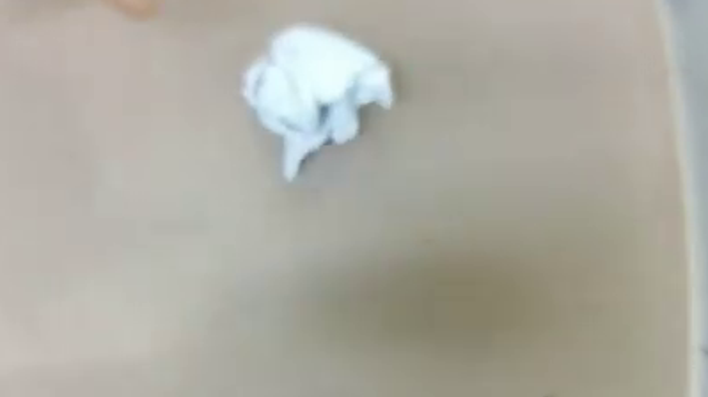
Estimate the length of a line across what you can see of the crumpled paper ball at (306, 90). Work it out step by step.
Physical size ≈ 5.7 cm
Endpoints: (260, 121), (370, 49)
Apparent size = √((370 - 260)² + (121 - 49)²) = 131 px
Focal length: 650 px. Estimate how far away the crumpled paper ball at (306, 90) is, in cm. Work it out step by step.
Depth = focal length · physical size / apparent size = 650 · 5.7 / 131 = 28.3 cm
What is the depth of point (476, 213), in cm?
29.2
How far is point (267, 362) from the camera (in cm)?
30.9
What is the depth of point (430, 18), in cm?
28.5
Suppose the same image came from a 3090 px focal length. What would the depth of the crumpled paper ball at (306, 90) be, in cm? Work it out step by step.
Depth = focal length · physical size / apparent size = 3090 · 5.7 / 131 = 134.5 cm
